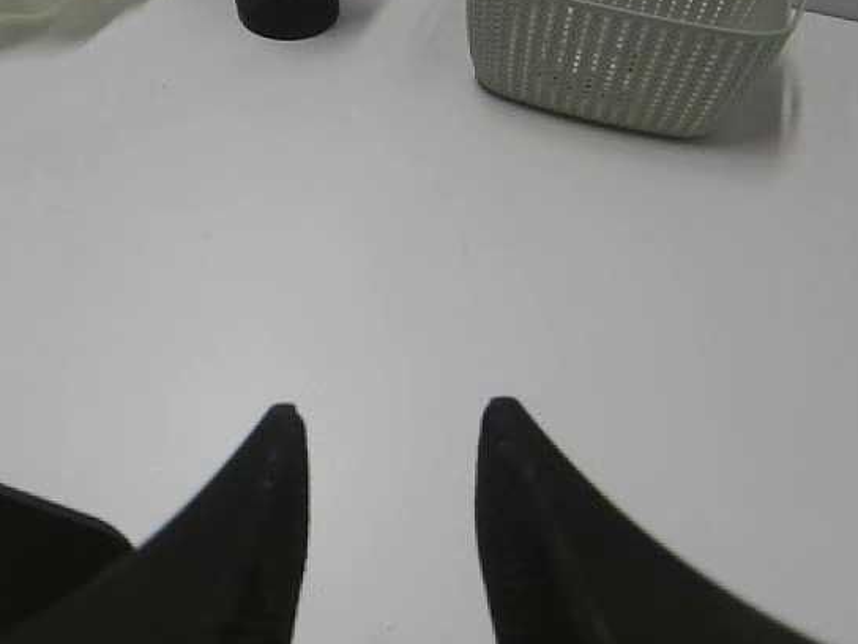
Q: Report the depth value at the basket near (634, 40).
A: 18.1 inches
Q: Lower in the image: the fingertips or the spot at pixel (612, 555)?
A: The spot at pixel (612, 555)
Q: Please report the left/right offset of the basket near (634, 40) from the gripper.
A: Right 5.8 inches
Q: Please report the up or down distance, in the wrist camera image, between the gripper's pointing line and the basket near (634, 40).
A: Up 0.9 inches
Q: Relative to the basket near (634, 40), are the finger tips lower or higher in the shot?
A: Lower
